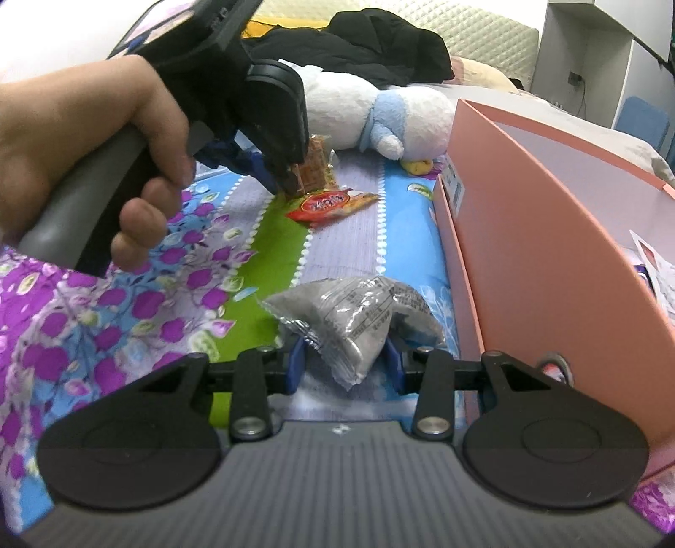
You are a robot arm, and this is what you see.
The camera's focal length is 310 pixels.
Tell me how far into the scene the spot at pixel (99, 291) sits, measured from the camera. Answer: About 175 mm.
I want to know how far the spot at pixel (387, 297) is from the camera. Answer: Maybe 128 mm.
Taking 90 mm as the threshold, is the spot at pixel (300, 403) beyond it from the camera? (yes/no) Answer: yes
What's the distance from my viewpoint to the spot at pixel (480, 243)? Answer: The camera is 177 mm from the spot at pixel (480, 243).
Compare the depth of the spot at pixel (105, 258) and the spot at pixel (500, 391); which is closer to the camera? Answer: Should be the spot at pixel (500, 391).
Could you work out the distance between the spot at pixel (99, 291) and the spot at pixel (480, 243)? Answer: Somewhere around 260 mm.
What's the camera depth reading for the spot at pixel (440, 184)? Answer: 293 mm, roughly.
